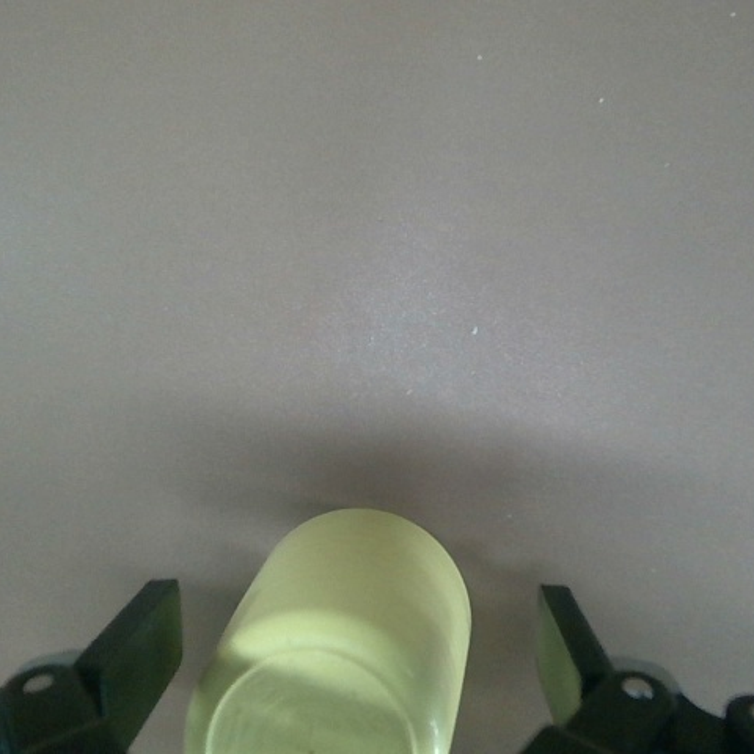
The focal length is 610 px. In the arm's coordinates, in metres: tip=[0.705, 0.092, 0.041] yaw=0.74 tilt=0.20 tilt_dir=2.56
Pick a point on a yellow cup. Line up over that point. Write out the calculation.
Yellow cup: at (338, 652)
Spot straight below the gripper: (364, 600)
Gap right in the image ≈ -0.001 m
Gap up in the image ≈ 0.001 m
Image right, in the arm's axes = (cos(yaw), sin(yaw)) = (cos(0.74), sin(0.74)) = (0.738, 0.674)
Image up, in the arm's axes = (-sin(yaw), cos(yaw)) = (-0.674, 0.738)
Move = gap right · image right + gap up · image up = -0.001 · (0.738, 0.674) + 0.001 · (-0.674, 0.738) = (-0.001, 0.000) m
Target = tip + move = (0.705, 0.092) + (-0.001, 0.000) = (0.704, 0.092) m
Length of the move = √((-0.001)² + 0.000²) = 0.001 m
Lined up already (within 0.02 m)? 0.001 < 0.02, so yes
